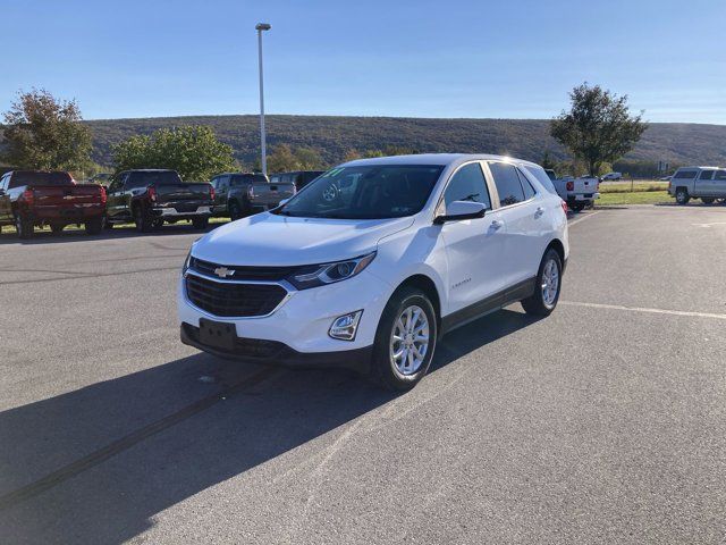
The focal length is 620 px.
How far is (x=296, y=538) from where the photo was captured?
9.39 feet

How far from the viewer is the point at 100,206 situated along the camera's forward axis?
17016mm

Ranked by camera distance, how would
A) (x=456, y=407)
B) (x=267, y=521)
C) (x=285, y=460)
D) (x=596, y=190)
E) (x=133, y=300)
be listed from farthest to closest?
(x=596, y=190), (x=133, y=300), (x=456, y=407), (x=285, y=460), (x=267, y=521)

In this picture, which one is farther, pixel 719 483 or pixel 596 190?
pixel 596 190

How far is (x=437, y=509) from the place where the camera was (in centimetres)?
310

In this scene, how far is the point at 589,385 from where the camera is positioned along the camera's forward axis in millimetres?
4863

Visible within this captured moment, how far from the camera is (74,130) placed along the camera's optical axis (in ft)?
105

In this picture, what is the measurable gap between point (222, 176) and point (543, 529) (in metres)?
22.4

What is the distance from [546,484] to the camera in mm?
3348

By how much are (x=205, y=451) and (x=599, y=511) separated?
223cm

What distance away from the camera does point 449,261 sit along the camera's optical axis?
5.08 metres

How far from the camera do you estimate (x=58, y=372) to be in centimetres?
520

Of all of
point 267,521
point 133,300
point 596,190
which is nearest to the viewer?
point 267,521

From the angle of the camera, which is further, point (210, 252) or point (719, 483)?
point (210, 252)

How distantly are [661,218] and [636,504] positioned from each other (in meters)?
22.7

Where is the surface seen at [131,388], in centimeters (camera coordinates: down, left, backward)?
(90, 180, -482)

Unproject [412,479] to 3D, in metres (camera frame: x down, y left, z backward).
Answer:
(1.13, -0.27, -3.40)

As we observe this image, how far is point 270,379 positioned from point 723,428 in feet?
10.7

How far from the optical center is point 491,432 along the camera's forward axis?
13.2ft

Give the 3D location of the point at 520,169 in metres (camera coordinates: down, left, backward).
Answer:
(-1.13, -1.73, -6.83)

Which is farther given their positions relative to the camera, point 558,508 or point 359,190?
point 359,190

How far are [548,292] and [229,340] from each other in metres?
4.22

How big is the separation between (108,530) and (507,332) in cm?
449
